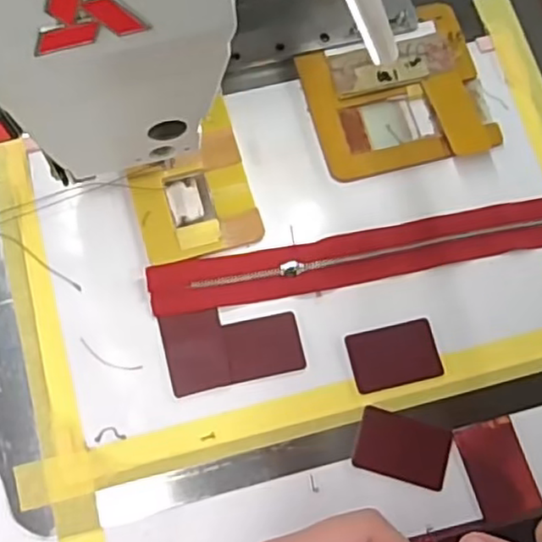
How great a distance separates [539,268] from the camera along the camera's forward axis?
40.2cm

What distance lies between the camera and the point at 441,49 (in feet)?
1.430

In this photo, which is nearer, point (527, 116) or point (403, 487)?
point (403, 487)

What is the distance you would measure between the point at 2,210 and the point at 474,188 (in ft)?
0.970

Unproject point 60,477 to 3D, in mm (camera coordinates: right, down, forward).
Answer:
(-117, 114, 358)

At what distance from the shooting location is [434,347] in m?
0.385

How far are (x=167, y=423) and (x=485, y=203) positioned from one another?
0.777 feet

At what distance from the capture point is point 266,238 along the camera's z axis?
0.399 metres

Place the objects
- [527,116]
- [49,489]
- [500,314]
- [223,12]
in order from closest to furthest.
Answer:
1. [223,12]
2. [49,489]
3. [500,314]
4. [527,116]

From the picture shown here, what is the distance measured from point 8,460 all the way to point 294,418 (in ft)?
0.529

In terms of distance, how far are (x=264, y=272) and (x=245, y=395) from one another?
7.4 centimetres

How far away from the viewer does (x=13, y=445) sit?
36.2 centimetres

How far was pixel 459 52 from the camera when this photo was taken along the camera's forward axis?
436 millimetres

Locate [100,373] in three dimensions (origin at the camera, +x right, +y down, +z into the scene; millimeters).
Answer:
(-99, 59, 374)

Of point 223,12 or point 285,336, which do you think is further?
point 285,336

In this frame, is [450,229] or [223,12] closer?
[223,12]

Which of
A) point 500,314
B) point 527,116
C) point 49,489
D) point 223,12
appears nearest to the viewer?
point 223,12

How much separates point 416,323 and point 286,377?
0.084m

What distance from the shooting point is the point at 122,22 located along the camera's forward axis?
0.688 ft

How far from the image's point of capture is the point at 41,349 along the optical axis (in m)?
0.377

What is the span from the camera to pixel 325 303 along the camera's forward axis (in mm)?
389

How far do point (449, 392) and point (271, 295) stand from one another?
4.63 inches

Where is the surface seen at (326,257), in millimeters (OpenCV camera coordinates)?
(34, -8, 398)
